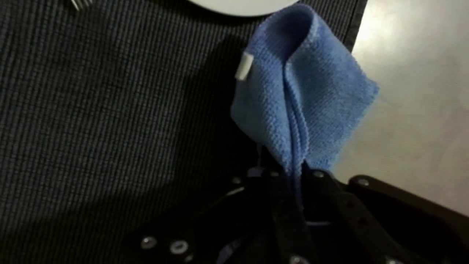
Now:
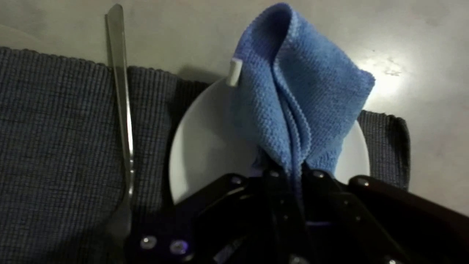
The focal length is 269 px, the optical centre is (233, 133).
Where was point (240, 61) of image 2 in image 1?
moved
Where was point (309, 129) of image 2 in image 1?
moved
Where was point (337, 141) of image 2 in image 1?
moved
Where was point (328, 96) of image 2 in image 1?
moved
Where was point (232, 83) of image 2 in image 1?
moved
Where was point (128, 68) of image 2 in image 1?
out of view
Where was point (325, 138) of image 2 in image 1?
moved
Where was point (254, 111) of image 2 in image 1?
moved
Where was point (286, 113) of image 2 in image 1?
moved
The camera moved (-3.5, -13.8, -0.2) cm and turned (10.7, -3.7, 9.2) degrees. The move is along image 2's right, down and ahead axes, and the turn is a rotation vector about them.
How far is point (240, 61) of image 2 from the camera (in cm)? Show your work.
Same point in image 1: it moved, so can't triangulate
Depth ≈ 13.9 cm
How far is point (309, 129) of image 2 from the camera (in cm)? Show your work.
Same point in image 1: it moved, so can't triangulate
Depth ≈ 14.6 cm
